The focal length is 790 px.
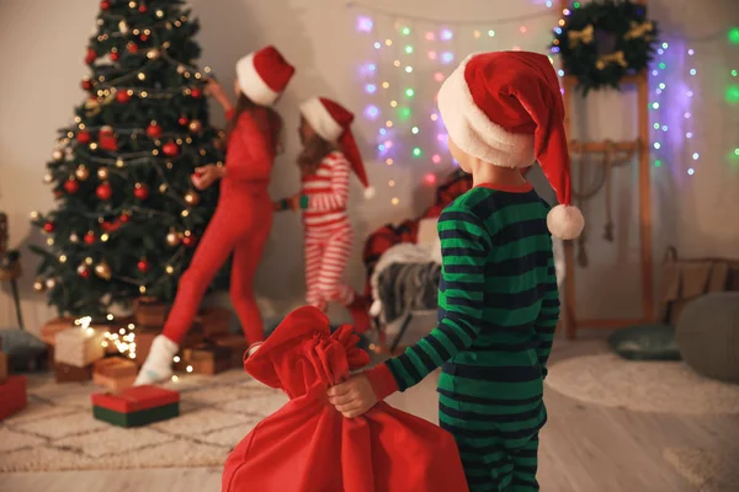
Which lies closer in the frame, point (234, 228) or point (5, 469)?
point (5, 469)

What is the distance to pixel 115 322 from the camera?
3725mm

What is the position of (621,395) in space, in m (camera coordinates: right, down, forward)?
(1.02, 0.61, 3.19)

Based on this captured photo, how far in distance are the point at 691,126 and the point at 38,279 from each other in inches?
141

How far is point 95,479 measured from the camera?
2387 millimetres

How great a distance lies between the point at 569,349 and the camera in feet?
13.4

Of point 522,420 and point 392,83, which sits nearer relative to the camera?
point 522,420

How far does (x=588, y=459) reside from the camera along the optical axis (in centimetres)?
251

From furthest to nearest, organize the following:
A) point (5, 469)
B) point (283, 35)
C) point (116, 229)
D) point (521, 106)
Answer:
1. point (283, 35)
2. point (116, 229)
3. point (5, 469)
4. point (521, 106)

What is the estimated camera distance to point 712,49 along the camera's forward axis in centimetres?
448

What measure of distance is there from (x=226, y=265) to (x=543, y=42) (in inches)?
85.7

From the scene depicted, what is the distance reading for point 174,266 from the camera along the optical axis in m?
3.61

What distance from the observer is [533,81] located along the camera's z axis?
1.35 meters

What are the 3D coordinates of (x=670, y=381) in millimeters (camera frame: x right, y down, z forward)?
(1281, 579, 3350)

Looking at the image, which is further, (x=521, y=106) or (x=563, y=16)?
(x=563, y=16)

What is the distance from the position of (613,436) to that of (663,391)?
60 centimetres

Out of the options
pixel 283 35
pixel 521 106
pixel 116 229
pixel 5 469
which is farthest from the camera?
pixel 283 35

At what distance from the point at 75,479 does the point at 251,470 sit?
136 cm

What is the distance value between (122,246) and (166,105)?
0.68 meters

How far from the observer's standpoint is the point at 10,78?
423cm

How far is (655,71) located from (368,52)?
1635 millimetres

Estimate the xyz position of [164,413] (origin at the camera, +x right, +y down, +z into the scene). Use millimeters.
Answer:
(-761, 624, 2924)

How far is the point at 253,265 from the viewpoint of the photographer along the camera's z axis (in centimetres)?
373
